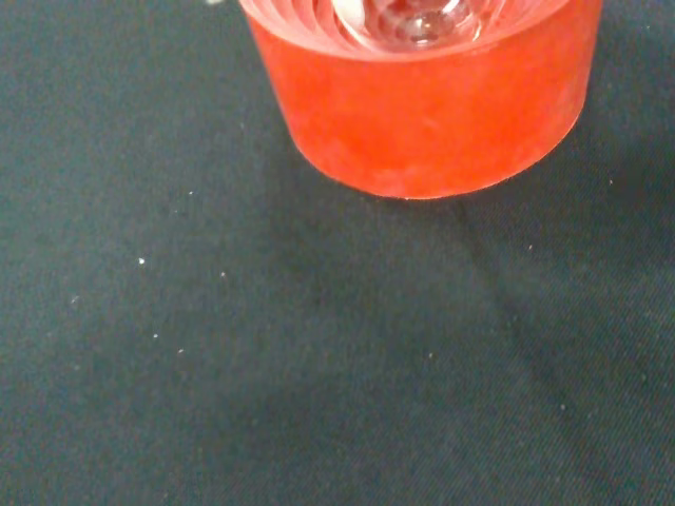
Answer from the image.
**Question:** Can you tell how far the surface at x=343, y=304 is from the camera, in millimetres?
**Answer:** It's roughly 166 millimeters from the lens.

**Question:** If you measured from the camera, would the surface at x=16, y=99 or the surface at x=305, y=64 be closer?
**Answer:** The surface at x=305, y=64 is in front.

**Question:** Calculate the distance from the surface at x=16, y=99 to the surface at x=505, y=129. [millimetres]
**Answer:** The distance is about 177 millimeters.

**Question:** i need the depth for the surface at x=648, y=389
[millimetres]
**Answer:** That's 141 millimeters.

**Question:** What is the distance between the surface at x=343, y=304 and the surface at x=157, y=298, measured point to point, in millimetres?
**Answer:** Approximately 52 millimeters.

